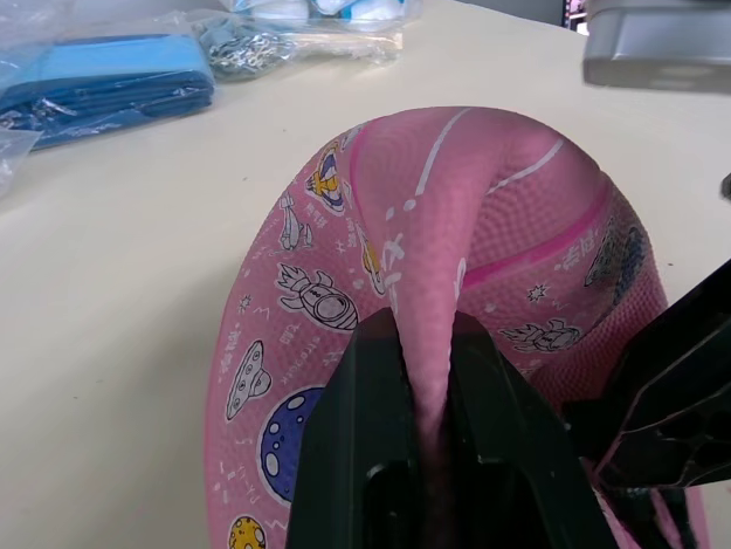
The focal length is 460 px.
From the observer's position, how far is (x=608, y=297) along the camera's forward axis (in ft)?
0.36

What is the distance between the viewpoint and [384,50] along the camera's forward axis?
50.1 cm

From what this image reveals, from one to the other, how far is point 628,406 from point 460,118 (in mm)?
70

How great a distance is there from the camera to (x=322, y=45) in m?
0.49

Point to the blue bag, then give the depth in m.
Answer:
(100,82), 0.377 m

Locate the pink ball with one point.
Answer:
[484, 218]

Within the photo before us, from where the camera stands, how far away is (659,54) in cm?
7.5

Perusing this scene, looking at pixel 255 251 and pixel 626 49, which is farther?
pixel 255 251

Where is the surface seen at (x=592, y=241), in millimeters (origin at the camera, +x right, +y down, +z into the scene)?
(51, -7, 103)

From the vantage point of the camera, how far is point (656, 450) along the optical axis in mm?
96

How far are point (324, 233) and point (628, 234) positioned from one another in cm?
7.6

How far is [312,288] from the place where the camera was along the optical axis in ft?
0.41

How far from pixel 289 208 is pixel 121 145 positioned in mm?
318

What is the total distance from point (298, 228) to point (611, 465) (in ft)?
0.32

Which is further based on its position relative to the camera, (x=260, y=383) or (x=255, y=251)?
(x=255, y=251)

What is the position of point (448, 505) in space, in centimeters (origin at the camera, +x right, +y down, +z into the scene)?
(1.1, 3.1, 6.2)

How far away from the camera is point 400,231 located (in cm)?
7.3

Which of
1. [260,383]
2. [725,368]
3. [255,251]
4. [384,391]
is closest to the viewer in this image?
[384,391]

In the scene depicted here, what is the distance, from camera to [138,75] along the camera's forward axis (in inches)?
15.40
